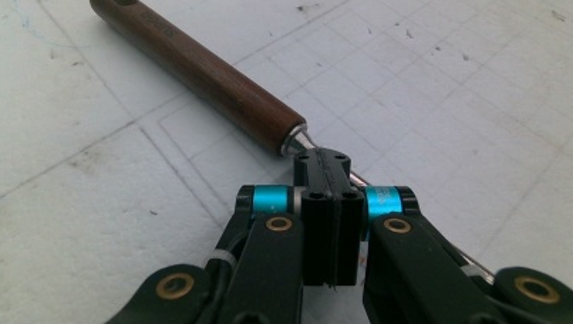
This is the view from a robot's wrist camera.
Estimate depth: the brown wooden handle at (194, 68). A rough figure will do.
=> 0.12m.
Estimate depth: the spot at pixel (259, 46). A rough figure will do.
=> 0.15m.
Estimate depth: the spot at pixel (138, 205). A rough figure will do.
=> 0.11m.
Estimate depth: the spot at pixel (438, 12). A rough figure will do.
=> 0.17m.
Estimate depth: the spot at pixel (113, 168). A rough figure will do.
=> 0.11m.
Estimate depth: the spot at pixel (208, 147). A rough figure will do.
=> 0.12m.
